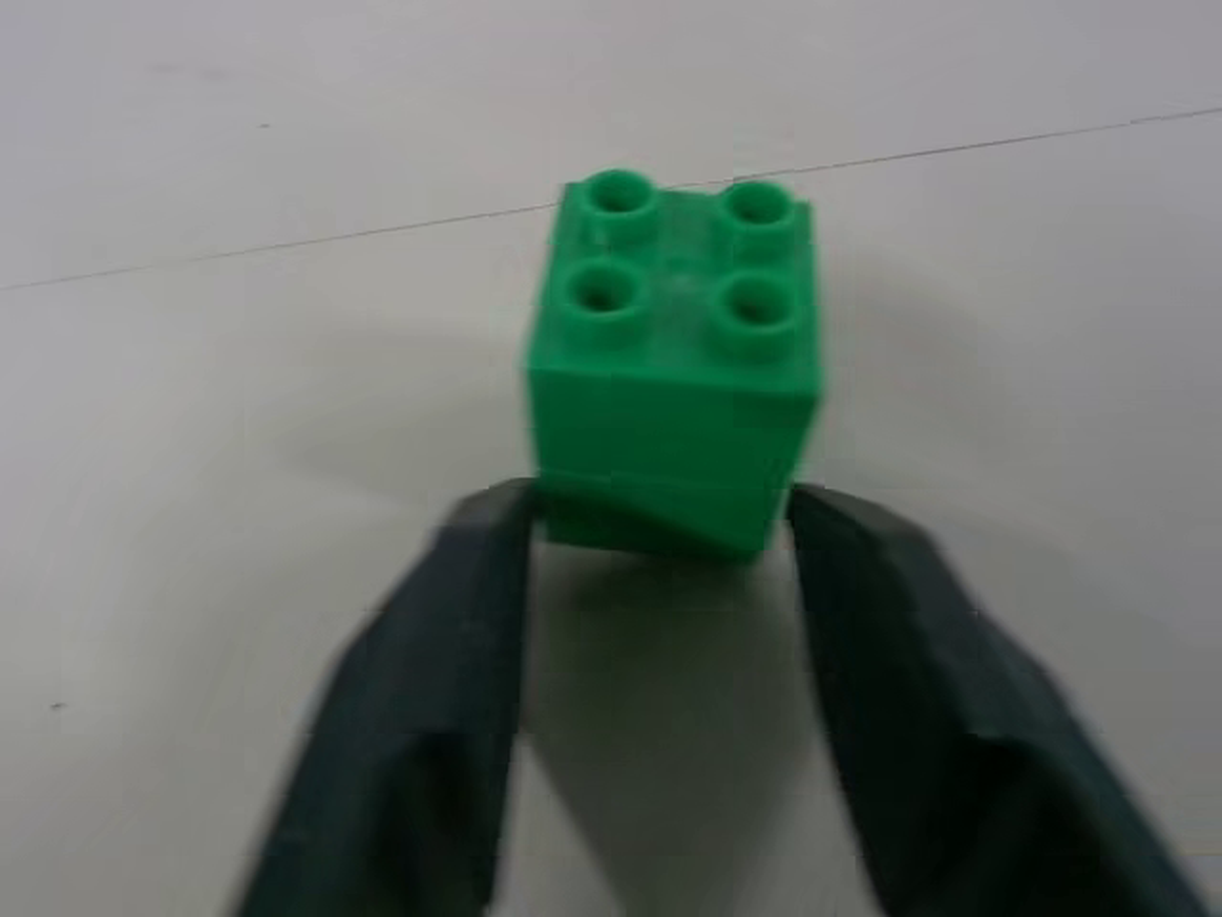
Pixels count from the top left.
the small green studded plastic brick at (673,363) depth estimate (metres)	0.080
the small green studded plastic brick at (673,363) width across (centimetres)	3.1
